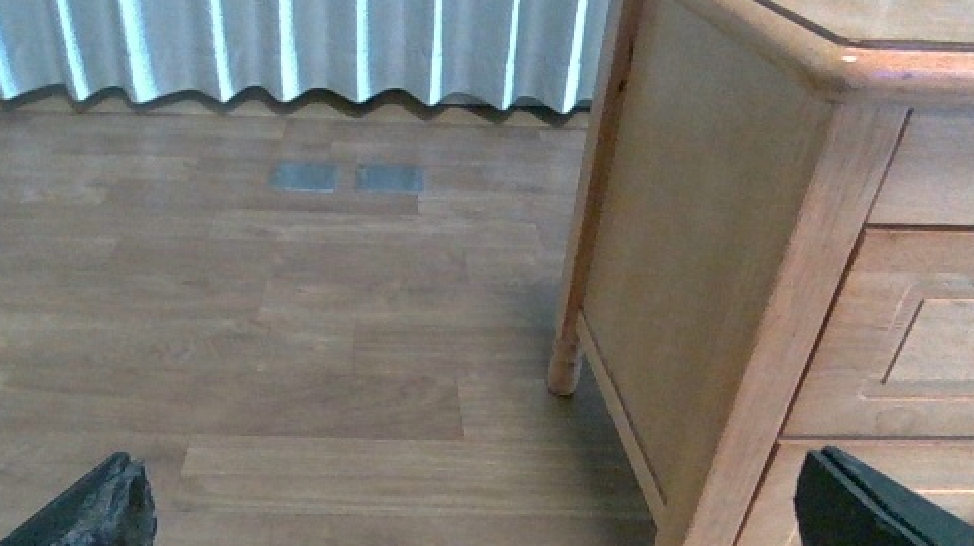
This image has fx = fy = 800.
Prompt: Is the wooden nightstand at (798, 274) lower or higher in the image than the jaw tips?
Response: higher

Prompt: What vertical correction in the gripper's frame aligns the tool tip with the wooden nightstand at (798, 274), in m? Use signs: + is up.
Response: -0.134

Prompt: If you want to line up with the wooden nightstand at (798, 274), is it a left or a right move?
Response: right

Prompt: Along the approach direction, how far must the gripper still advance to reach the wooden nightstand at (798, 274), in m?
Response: 0.324

